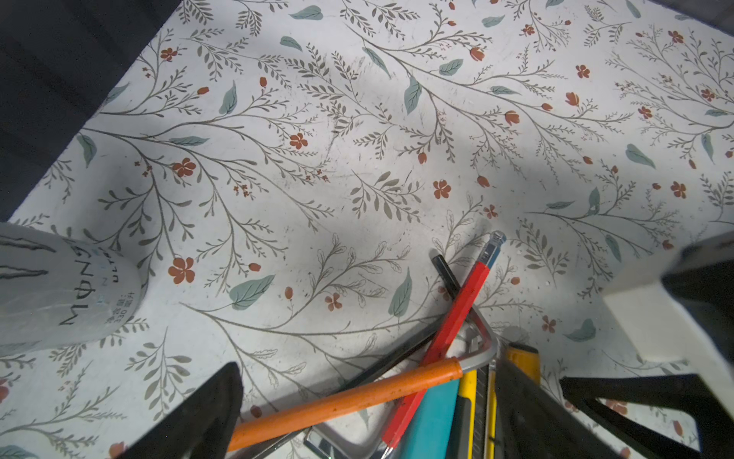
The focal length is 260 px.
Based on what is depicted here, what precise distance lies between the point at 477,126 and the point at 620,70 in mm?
189

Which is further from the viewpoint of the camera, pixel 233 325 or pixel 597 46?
pixel 597 46

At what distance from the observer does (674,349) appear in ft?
0.287

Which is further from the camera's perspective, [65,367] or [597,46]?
[597,46]

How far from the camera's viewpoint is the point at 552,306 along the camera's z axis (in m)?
0.206

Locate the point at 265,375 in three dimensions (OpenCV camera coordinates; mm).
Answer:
(-69, 92, 174)

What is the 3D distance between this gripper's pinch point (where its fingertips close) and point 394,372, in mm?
101

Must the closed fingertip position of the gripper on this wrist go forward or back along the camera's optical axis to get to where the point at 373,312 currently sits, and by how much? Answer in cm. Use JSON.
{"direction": "forward", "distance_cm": 9.7}

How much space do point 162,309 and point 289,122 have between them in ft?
0.534

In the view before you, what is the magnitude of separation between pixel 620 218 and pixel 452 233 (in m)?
0.160

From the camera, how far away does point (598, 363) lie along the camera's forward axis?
198 mm

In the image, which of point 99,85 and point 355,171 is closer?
point 355,171

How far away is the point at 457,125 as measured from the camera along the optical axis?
24.1cm

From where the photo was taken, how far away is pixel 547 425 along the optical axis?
0.068 m

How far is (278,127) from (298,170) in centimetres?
4.1

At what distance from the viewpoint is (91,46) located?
23.2 cm

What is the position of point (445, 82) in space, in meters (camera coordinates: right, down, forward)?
(0.076, -0.134, 0.252)

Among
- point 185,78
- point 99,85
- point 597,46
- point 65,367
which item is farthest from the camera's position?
point 597,46

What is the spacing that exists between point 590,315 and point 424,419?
6.11 inches

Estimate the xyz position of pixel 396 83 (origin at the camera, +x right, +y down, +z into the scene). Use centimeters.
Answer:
(2.8, -13.0, 24.6)

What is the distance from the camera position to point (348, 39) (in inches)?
9.97

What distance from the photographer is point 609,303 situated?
10.0 cm

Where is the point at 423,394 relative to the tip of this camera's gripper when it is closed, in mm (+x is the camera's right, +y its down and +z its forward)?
(38, 50, 76)

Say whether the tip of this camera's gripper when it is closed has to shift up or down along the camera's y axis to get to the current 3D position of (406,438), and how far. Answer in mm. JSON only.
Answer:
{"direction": "down", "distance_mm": 77}

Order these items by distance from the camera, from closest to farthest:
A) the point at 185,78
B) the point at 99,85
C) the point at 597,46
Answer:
the point at 185,78, the point at 99,85, the point at 597,46

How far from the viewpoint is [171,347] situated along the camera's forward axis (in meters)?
0.172

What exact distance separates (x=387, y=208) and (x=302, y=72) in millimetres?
144
